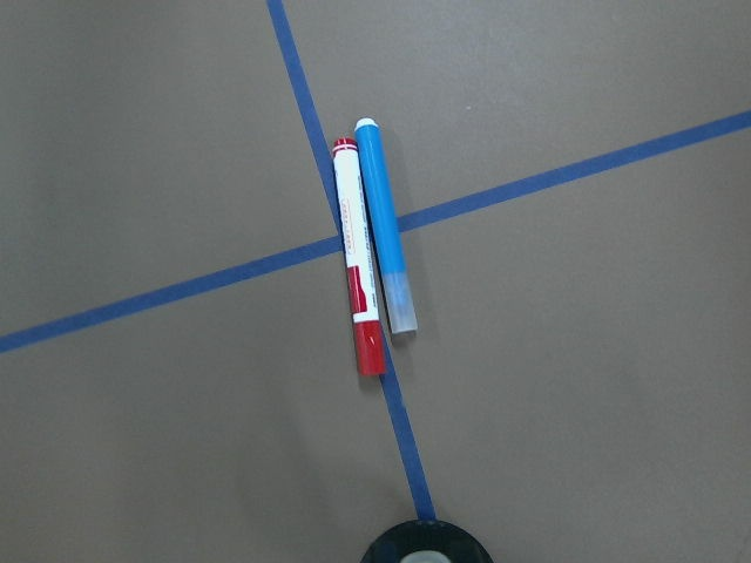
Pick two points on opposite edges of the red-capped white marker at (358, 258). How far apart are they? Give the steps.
True size ≈ 14.5 cm
Opposite edges: (343, 137), (373, 375)
Apparent size = √((373 - 343)² + (375 - 137)²) = 240 px
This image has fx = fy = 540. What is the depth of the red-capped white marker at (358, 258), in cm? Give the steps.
Distance from the camera = focal length × true size / apparent size = 540 × 14.5 / 240 = 32.6 cm
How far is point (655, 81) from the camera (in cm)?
34.0
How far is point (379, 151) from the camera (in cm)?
33.2
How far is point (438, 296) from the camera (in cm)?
32.7
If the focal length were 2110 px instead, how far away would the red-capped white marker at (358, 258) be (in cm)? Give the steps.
Distance from the camera = focal length × true size / apparent size = 2110 × 14.5 / 240 = 127.5 cm
